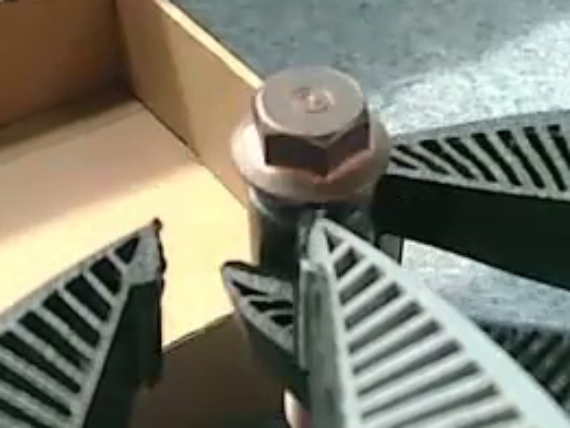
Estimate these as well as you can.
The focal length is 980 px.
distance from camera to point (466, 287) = 11.9 in.
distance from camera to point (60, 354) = 4.1 in.
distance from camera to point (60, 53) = 13.5 in.
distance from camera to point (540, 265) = 6.2 in.
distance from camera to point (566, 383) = 4.9 in.
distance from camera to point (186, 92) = 13.0 in.
